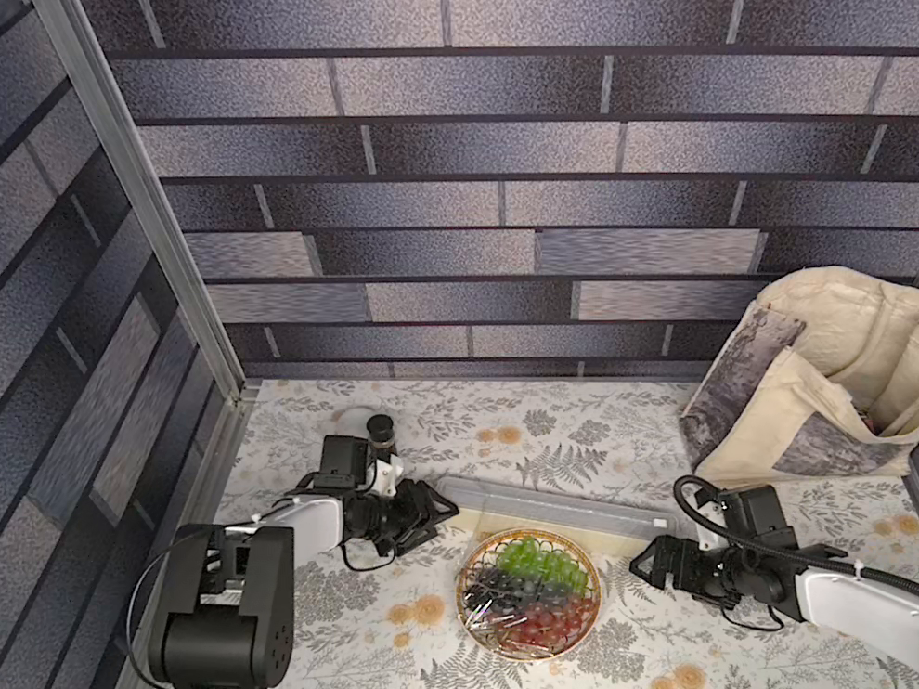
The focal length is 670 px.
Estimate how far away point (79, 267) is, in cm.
84.6
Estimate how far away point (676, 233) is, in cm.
105.0
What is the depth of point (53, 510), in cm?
79.6
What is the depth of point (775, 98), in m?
0.899
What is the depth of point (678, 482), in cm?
80.2
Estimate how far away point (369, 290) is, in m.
1.120
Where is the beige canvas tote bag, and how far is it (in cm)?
(830, 373), 109.1 cm
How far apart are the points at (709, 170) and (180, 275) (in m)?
0.823
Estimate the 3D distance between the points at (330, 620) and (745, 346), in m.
0.706
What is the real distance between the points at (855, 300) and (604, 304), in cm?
38.7
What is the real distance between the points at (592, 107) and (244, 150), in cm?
48.5
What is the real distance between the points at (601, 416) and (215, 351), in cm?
69.2
